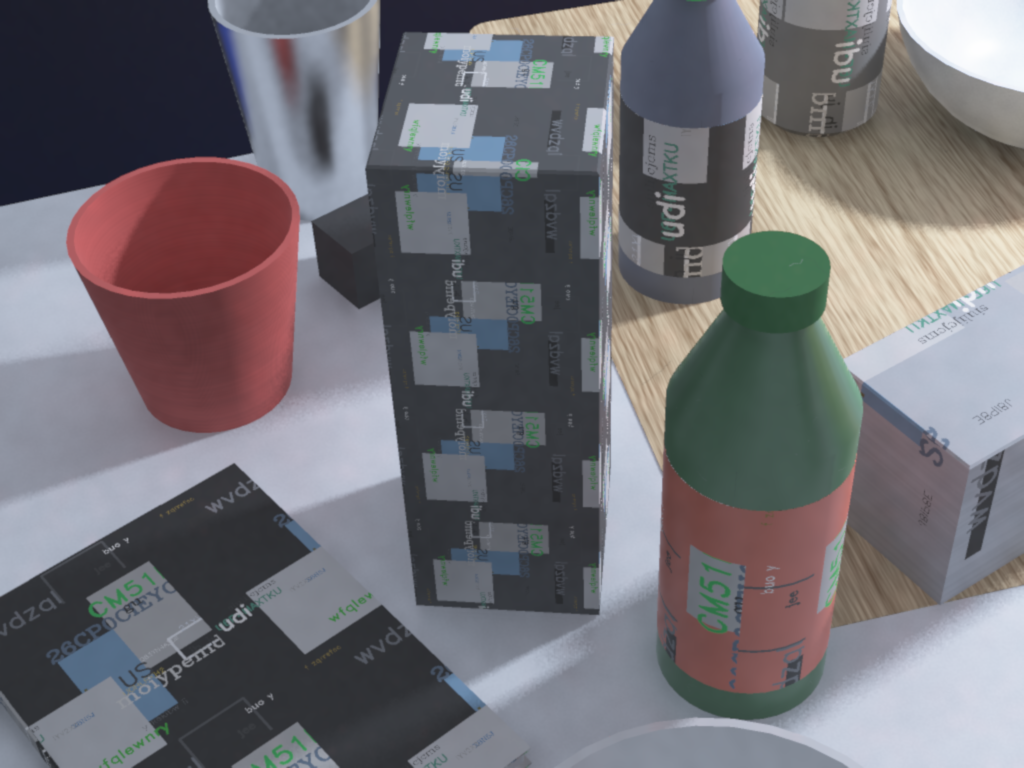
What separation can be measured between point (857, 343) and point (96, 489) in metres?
0.318

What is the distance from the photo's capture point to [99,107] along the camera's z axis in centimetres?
114.2

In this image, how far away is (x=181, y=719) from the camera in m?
0.550

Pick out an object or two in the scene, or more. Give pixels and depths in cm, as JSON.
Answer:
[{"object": "cup", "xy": [186, 246], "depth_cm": 68.3}, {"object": "bottle", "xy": [756, 487], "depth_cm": 47.6}]

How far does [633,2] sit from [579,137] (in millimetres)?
460

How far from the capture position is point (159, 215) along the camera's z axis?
67.2 centimetres

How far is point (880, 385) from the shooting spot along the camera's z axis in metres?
0.568

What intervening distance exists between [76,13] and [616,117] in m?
0.451

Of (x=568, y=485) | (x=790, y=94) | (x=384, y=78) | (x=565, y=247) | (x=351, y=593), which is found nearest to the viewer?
(x=565, y=247)

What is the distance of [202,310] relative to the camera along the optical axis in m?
0.608

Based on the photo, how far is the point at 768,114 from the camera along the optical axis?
80.3cm

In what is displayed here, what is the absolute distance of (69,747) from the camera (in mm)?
544

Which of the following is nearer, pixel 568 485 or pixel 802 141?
pixel 568 485

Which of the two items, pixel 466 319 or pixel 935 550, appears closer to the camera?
pixel 466 319

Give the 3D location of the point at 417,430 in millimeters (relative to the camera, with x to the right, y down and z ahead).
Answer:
(-31, 15, 533)

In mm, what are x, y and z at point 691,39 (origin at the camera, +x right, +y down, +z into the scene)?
(70, -134, 636)

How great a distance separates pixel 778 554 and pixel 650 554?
118 millimetres

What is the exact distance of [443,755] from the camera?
53.6cm
